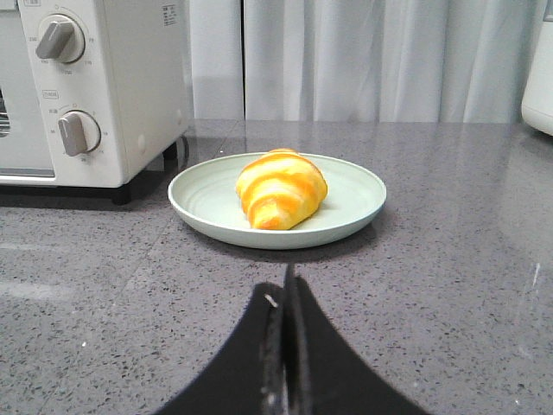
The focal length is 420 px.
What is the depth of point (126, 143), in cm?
38.1
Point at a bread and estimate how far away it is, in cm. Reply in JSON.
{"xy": [281, 188], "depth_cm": 35.5}
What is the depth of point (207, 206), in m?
0.40
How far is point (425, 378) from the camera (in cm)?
21.8
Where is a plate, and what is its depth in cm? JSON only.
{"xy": [204, 198], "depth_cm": 41.4}
